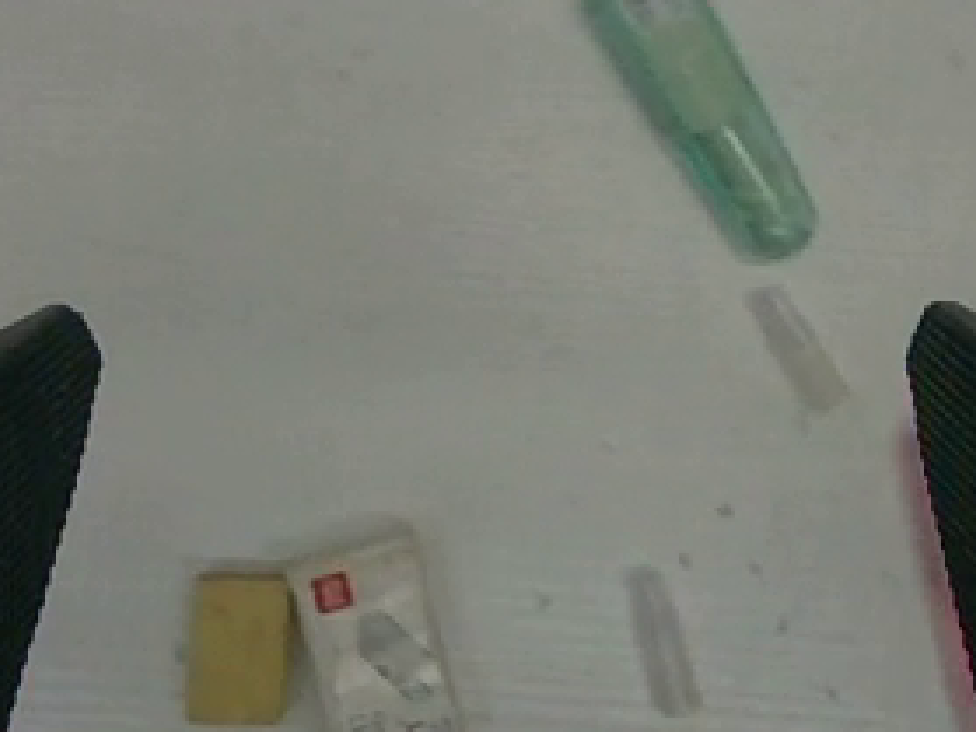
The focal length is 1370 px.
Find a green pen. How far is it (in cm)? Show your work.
Location: (652, 15)
Endpoints: (658, 129), (748, 82)
Apparent size = √((748 - 658)² + (129 - 82)²) = 102 px
Real size ≈ 2.5 cm
Distance from the camera = focal length · real size / apparent size = 1370 · 2.5 / 102 = 33.6 cm
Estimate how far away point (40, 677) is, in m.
0.31
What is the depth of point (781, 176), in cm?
34.3
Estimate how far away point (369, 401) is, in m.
0.33
